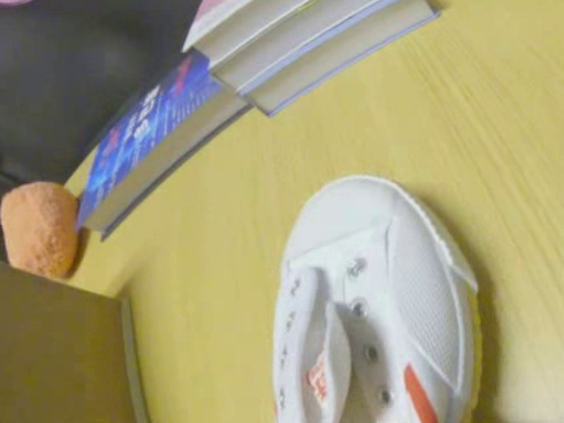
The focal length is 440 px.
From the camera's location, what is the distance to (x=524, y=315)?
6.29 inches

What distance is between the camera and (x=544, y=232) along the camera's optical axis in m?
0.171

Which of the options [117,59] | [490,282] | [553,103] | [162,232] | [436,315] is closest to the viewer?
[436,315]

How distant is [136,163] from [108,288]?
152mm

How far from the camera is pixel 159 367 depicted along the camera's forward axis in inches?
13.02

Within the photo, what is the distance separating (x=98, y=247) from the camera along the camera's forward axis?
1.699ft

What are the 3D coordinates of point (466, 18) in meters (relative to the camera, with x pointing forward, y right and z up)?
(0.284, 0.121, 0.173)

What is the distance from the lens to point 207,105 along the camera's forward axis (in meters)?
0.401

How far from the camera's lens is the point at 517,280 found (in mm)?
170

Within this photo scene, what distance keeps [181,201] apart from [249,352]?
0.648 ft

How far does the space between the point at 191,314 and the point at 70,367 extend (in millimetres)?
115

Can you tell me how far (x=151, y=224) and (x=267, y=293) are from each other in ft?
0.676

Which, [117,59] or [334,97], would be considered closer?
[334,97]

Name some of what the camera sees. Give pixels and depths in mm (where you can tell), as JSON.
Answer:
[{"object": "white shoe", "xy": [376, 338]}, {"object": "blue-covered book", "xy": [160, 129], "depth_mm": 441}]

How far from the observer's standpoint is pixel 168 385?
0.312m

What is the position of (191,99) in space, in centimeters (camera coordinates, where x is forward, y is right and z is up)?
(42.3, -9.6, 12.6)

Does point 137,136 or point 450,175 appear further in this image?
point 137,136

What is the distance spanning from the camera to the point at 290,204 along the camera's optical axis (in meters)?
0.303
